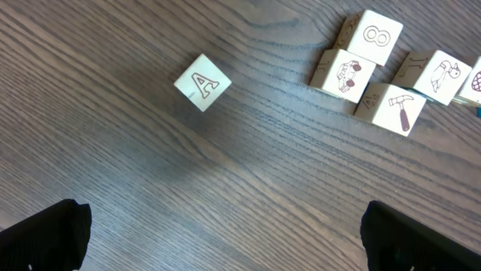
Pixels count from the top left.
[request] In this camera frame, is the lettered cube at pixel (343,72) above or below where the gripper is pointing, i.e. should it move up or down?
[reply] up
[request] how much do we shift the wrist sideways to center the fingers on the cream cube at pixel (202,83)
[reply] 1 cm left
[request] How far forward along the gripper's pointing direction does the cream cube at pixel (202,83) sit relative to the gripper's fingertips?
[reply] 11 cm
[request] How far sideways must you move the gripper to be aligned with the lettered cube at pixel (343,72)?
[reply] 9 cm right
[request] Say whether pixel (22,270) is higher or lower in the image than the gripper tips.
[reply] lower
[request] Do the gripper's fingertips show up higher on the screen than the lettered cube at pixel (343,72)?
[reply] no
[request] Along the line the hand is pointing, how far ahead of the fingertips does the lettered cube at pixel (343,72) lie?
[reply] 12 cm
